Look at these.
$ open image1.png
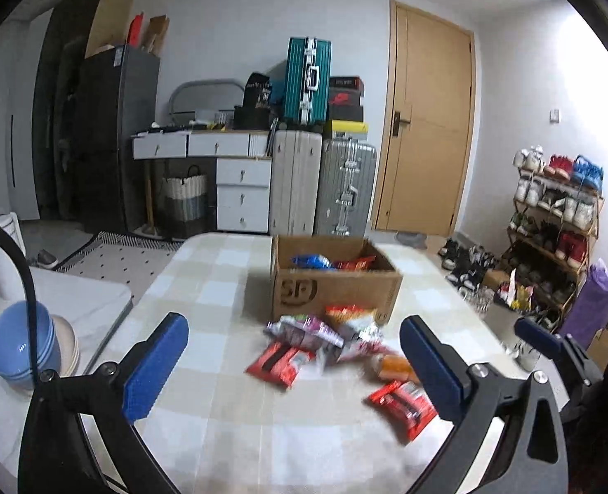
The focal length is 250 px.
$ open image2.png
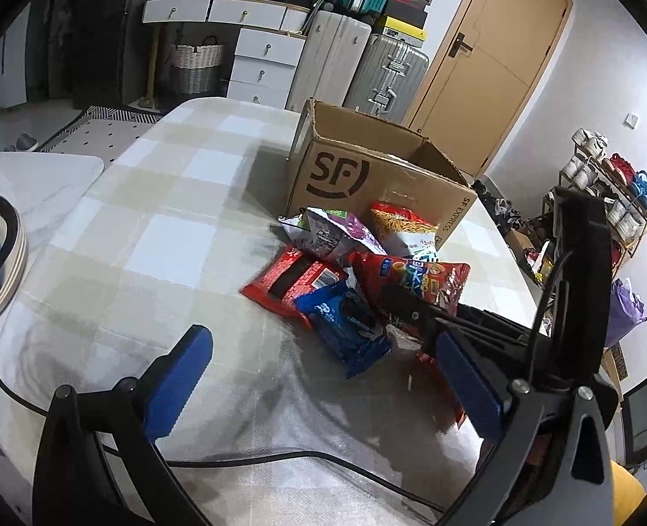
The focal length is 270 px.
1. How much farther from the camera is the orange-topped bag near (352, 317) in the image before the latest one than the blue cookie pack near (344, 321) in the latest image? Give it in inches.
7.0
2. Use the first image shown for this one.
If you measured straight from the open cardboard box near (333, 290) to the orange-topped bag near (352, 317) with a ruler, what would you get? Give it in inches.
2.1
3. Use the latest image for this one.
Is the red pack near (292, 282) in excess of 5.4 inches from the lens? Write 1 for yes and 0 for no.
1
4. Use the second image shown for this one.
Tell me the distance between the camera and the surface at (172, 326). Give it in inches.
7.0
